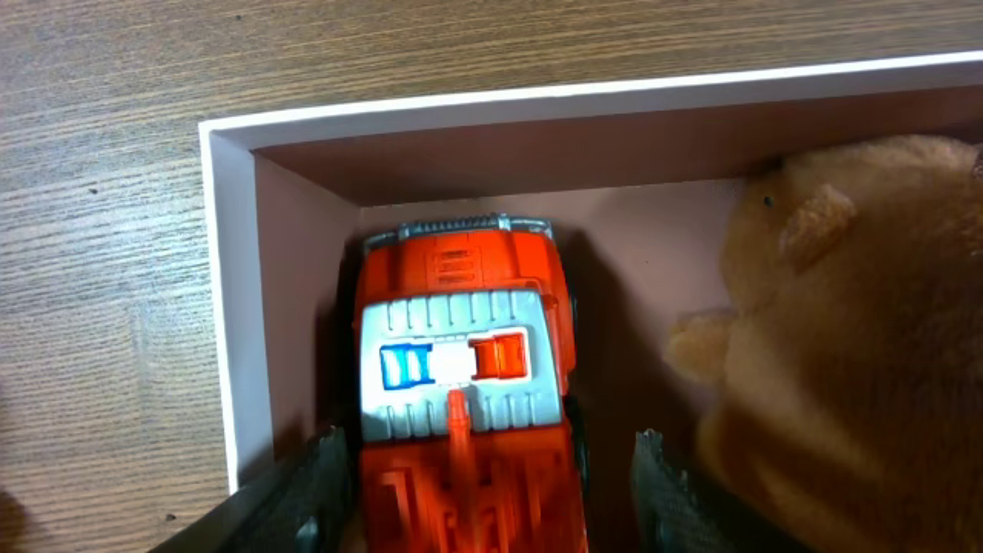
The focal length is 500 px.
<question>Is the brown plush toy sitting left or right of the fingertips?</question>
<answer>Right.</answer>
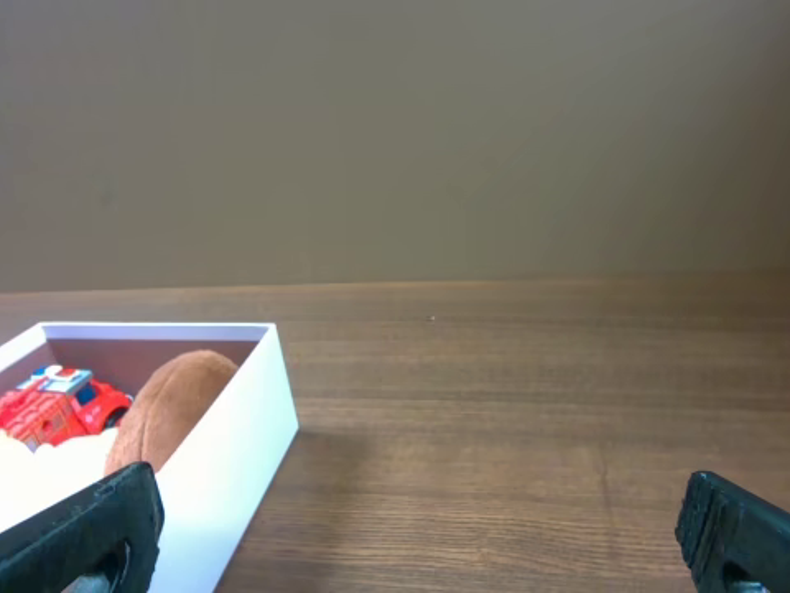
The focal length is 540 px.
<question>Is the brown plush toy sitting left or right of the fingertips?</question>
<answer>Left.</answer>
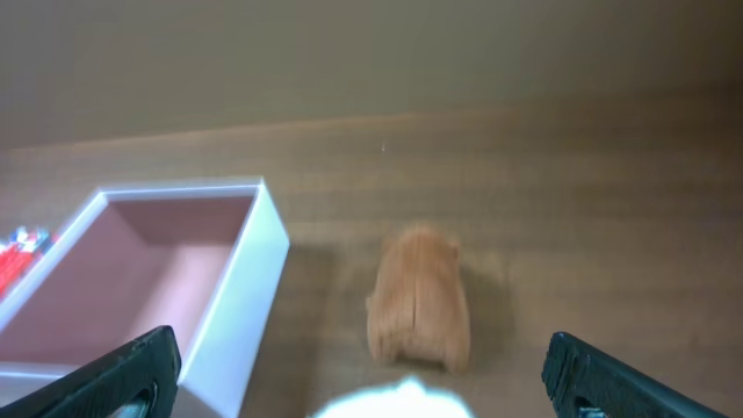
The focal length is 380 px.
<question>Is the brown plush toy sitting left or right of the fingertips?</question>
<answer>Right.</answer>
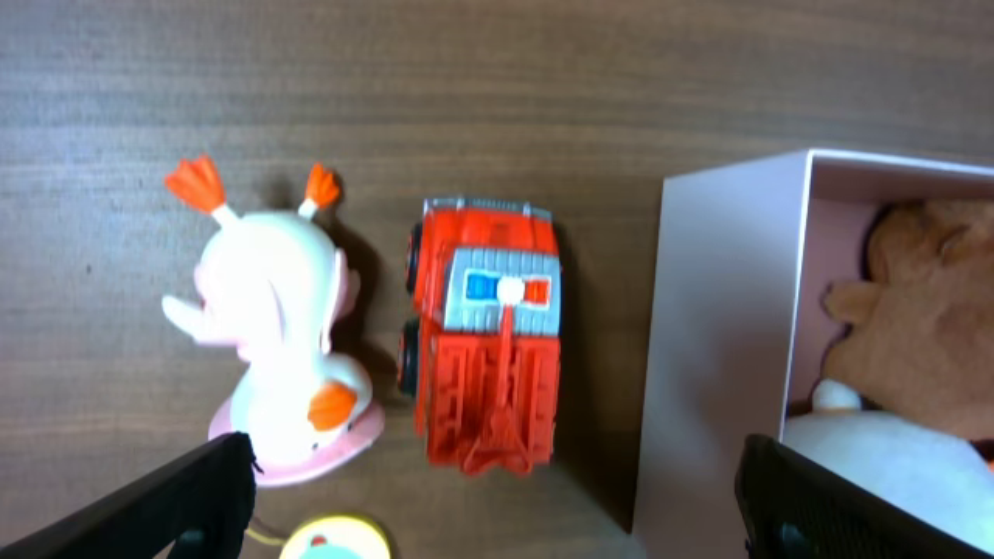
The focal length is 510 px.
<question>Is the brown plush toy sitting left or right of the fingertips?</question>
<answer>Right.</answer>
